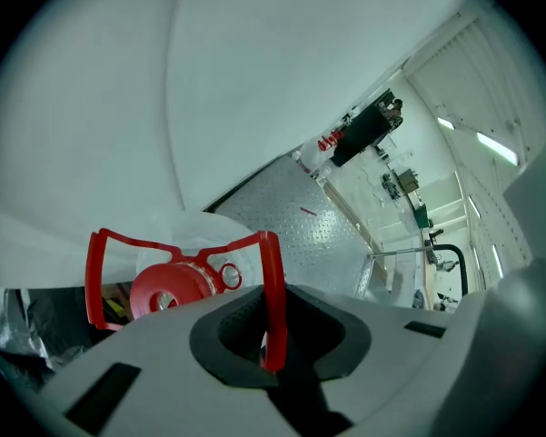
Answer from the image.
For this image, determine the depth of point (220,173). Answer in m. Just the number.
0.486
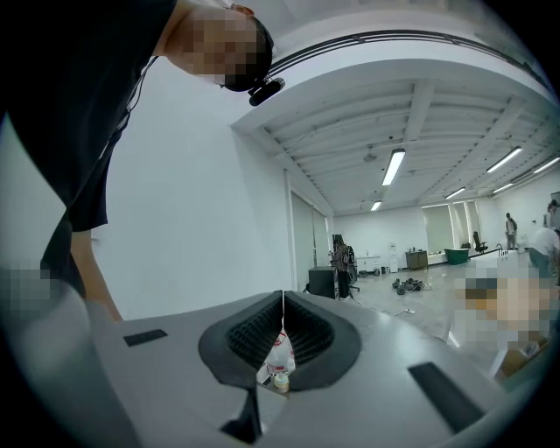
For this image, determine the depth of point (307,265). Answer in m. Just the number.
3.057
